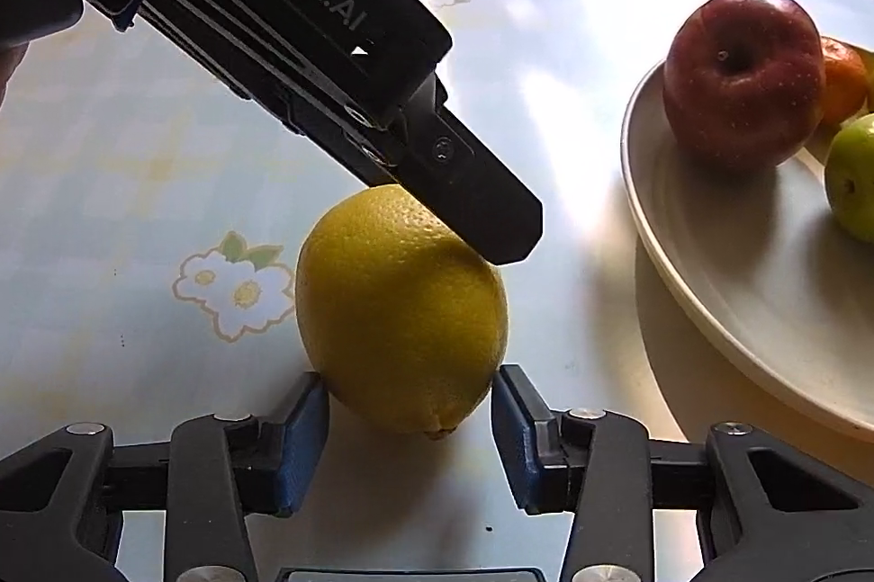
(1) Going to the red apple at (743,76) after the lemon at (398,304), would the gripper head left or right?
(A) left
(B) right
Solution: B
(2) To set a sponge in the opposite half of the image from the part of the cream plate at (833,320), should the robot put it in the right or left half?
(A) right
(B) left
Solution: B
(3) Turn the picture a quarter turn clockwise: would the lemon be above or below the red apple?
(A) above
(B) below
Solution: A
